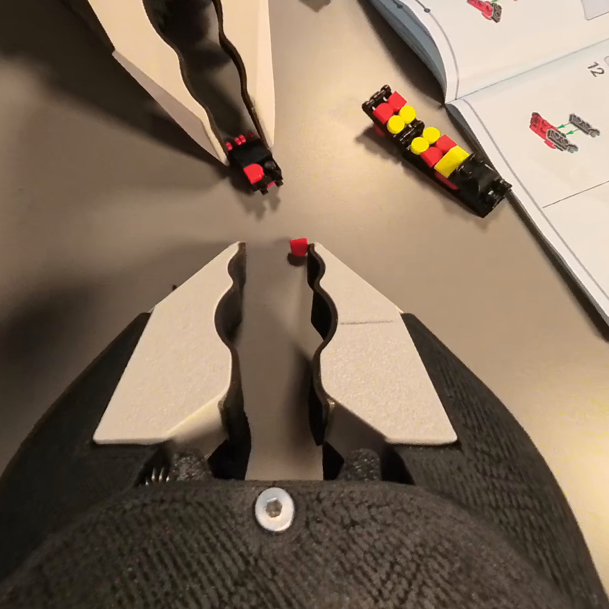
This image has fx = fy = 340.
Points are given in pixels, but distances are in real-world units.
line length point (422, 308) to point (182, 238): 114 mm
d(point (152, 40), point (583, 335)): 214 mm
sensor-to-point (422, 308) distance: 150 mm
